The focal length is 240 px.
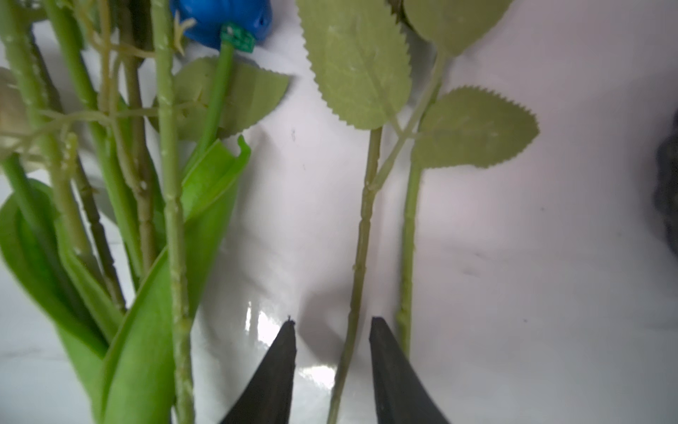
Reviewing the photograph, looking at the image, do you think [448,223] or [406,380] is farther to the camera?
[448,223]

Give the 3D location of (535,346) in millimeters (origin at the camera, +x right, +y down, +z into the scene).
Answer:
(84, 55, 97)

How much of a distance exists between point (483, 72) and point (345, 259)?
0.09 metres

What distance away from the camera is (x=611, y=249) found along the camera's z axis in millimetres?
94

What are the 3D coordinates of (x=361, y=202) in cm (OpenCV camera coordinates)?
(1.2, 0.0, 9.9)

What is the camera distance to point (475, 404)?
0.10m

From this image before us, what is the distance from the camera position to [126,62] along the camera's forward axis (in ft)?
0.26

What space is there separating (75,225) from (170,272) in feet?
0.13

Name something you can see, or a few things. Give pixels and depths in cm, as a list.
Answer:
- thin stem (361, 238): 9.9 cm

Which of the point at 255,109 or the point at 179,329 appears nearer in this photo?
the point at 179,329

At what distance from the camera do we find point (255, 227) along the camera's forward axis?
0.10 meters

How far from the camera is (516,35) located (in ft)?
0.30

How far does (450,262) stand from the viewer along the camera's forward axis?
98 millimetres

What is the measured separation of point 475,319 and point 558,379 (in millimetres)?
40

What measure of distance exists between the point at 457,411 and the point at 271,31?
0.548ft

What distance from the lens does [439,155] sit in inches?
3.37

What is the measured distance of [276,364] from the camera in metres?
0.07
